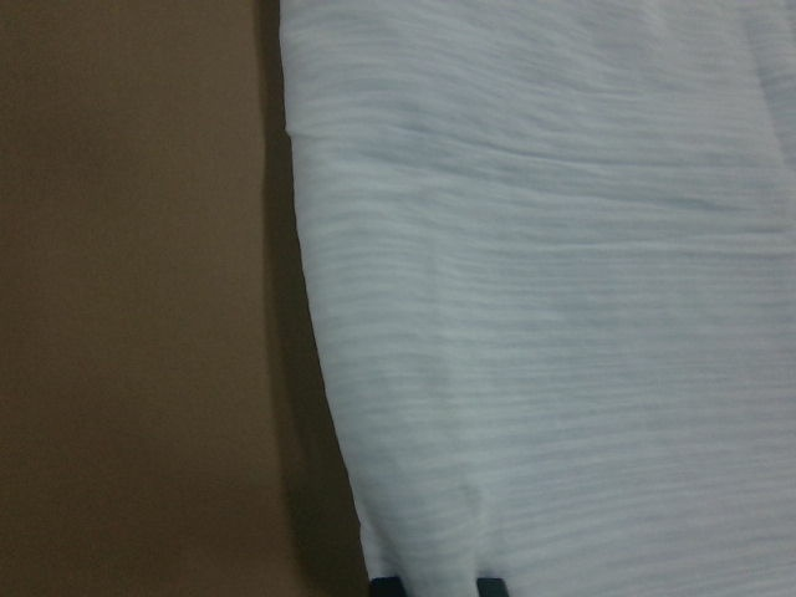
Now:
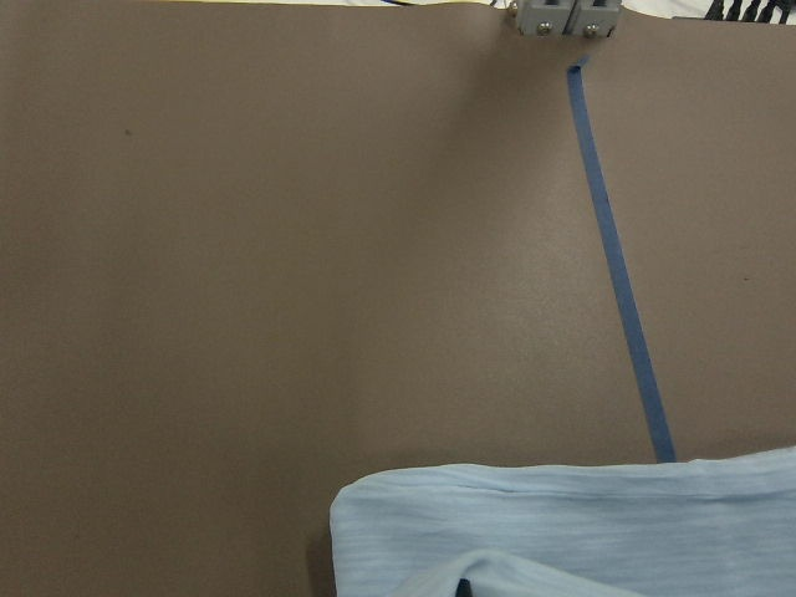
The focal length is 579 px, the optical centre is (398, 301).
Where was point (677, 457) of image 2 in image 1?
out of view
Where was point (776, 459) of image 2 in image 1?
out of view
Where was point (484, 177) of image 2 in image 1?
out of view
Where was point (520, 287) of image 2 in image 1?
out of view
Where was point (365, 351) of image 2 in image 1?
out of view
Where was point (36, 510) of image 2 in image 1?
out of view
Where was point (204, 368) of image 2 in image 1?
out of view
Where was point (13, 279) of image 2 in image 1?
out of view
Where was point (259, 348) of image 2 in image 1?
out of view
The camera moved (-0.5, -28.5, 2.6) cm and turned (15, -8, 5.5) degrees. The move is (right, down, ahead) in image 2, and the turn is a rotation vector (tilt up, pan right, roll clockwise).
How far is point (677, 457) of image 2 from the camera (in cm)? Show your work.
Same point in image 1: out of view, so can't triangulate
Depth by eye ≈ 27.6 cm
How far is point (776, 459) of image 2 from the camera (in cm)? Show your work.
Same point in image 1: out of view, so can't triangulate
Depth by eye ≈ 27.0 cm
